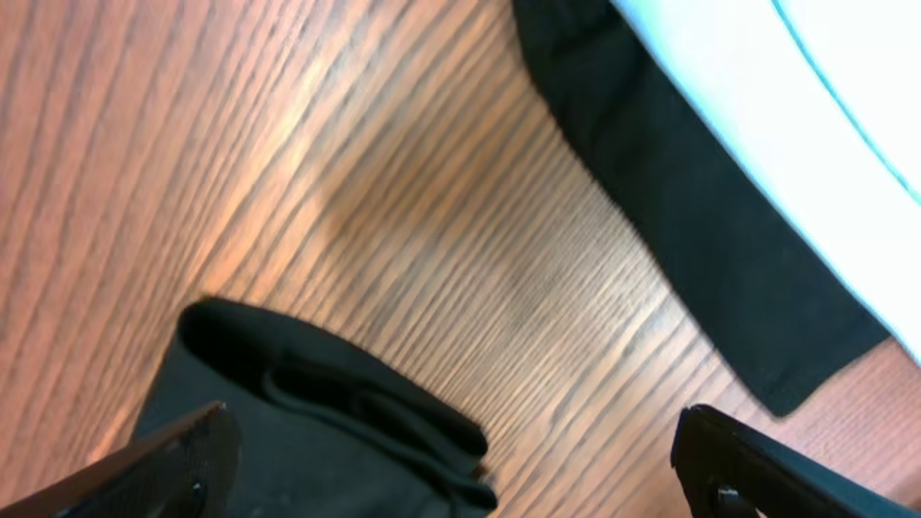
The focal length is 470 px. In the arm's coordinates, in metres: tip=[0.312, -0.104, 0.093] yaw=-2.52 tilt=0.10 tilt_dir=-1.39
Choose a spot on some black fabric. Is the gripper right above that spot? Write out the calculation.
Black fabric: at (787, 325)
Going straight down, the gripper lands at: (447, 262)
Gap right in the picture ≈ 0.146 m
Gap up in the picture ≈ -0.030 m
Picture right, in the arm's axes = (cos(yaw), sin(yaw)) = (cos(-2.52), sin(-2.52)) = (-0.813, -0.582)
Picture up, in the arm's axes = (-sin(yaw), cos(yaw)) = (0.582, -0.813)
Move = gap right · picture right + gap up · picture up = 0.146 · (-0.813, -0.582) + (-0.030) · (0.582, -0.813) = (-0.136, -0.061) m
Target = tip + move = (0.312, -0.104) + (-0.136, -0.061) = (0.176, -0.165) m
Length of the move = √((-0.136)² + (-0.061)²) = 0.149 m
Lined up (within 0.02 m)? 0.149 ≥ 0.02, so no
